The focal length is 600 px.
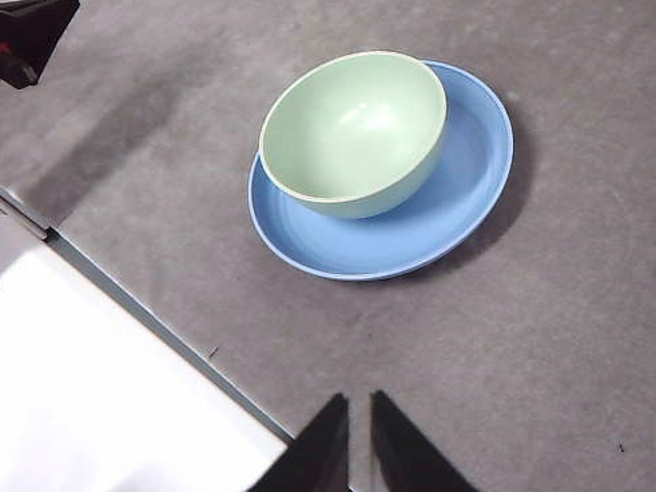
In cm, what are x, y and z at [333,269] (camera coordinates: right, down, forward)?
(0.4, 1.6, 41.6)

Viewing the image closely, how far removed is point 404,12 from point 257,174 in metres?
0.217

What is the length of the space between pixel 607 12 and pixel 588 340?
0.281m

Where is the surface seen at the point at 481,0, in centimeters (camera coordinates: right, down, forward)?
(13.4, -21.4, 53.1)

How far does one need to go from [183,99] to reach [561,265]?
38.7 cm

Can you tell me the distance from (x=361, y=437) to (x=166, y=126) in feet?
1.166

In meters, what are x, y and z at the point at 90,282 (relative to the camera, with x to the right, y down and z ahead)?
(-0.194, 0.030, 0.503)

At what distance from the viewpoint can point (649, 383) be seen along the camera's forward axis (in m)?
0.325

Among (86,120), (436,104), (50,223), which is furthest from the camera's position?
(86,120)

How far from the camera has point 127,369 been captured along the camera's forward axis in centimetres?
44.4

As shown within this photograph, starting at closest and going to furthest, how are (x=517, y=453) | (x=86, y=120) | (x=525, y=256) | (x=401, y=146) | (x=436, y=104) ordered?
(x=517, y=453) < (x=525, y=256) < (x=436, y=104) < (x=401, y=146) < (x=86, y=120)

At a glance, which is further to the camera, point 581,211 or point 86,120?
point 86,120

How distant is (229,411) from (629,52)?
0.390 metres

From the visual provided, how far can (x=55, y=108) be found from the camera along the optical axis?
2.117 ft

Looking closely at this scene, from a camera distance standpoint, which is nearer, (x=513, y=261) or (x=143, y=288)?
(x=513, y=261)

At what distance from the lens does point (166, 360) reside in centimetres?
43.8

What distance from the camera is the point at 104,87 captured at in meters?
0.638

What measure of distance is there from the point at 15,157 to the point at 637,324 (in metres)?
0.581

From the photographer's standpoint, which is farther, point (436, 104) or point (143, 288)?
point (143, 288)

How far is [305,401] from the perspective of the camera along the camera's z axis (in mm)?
386

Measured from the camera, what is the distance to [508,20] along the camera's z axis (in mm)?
507

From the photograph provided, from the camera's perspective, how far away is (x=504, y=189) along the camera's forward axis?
0.420 meters

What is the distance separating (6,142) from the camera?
64.1 centimetres
